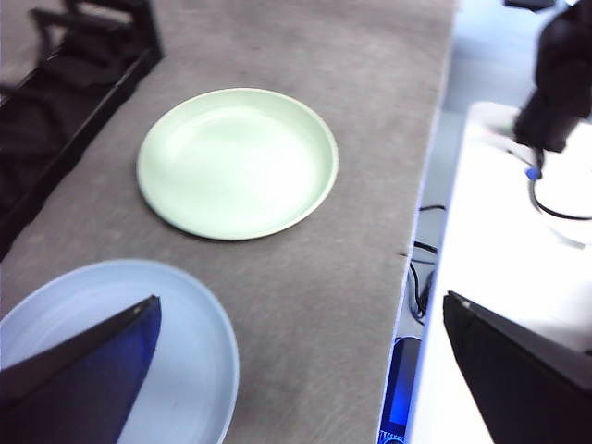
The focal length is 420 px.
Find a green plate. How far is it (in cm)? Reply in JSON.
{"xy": [238, 162], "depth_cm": 45.5}
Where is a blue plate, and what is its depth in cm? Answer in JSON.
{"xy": [190, 361], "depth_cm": 33.9}
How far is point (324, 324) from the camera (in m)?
0.364
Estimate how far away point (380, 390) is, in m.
0.338
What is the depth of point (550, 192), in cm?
45.0
